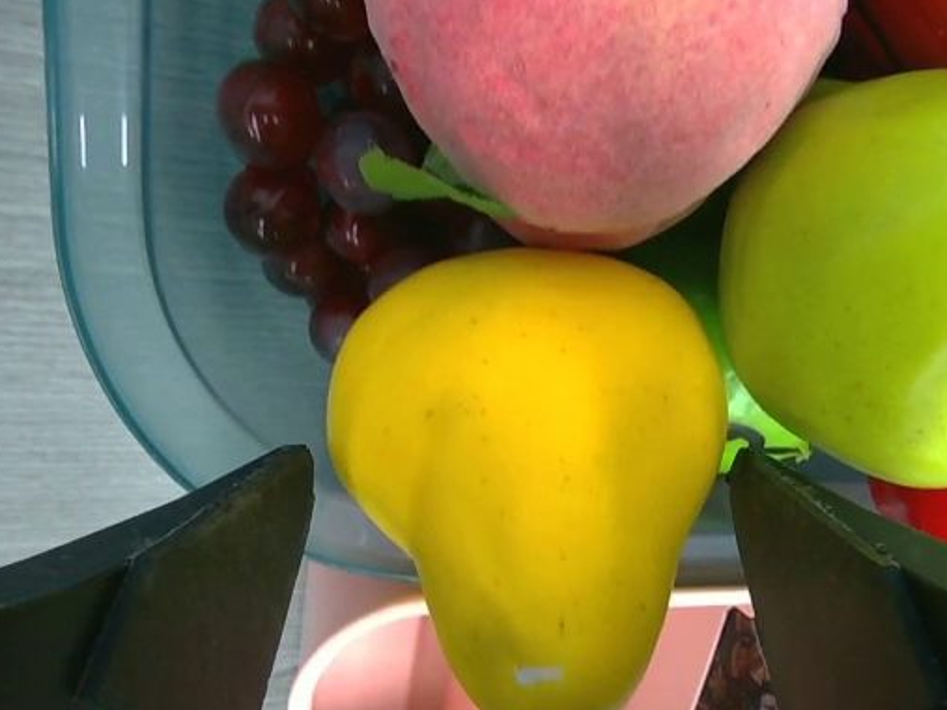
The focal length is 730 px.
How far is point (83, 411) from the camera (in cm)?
20.7
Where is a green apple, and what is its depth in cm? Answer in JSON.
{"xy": [929, 269], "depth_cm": 10.4}
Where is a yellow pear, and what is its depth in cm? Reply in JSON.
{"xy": [531, 475], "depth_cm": 10.8}
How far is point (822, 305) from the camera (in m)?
0.11
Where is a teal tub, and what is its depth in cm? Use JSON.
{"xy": [137, 290], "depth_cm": 13.1}
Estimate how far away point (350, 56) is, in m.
0.15
